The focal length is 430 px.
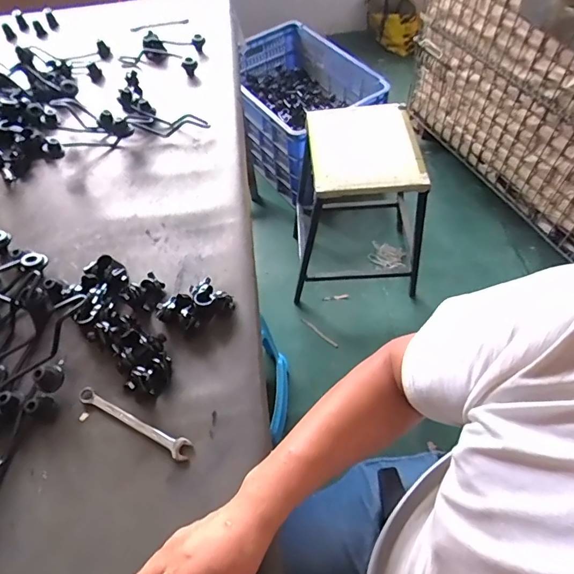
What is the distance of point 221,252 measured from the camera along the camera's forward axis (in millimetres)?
663

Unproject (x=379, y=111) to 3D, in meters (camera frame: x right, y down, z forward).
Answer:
(0.251, -0.476, 1.160)

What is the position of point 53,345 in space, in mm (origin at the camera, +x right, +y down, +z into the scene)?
(-320, 81, 588)

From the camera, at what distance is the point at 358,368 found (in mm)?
481

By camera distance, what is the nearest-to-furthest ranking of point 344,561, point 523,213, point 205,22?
point 344,561 → point 205,22 → point 523,213

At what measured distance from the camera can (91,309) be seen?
59.1cm

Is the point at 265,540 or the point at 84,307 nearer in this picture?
the point at 265,540

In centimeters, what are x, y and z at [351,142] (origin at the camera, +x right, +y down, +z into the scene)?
(18.9, -42.2, 125.3)

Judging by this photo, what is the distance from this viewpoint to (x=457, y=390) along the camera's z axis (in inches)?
13.11

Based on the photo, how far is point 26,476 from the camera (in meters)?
0.510

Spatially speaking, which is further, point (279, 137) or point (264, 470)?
point (279, 137)

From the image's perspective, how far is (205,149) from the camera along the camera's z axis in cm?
78.6

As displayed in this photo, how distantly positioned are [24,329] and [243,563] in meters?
0.441

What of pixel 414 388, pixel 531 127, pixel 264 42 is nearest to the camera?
pixel 414 388

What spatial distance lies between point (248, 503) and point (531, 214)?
4.434 ft

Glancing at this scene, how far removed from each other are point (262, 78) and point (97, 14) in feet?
2.548

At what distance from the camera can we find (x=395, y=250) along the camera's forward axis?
150.2cm

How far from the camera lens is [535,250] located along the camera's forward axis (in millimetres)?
1425

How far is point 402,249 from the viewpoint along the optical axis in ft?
5.128

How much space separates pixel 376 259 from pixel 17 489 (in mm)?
1235

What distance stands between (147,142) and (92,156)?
0.111 m

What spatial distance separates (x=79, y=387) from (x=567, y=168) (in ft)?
4.259

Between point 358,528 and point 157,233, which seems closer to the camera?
point 358,528
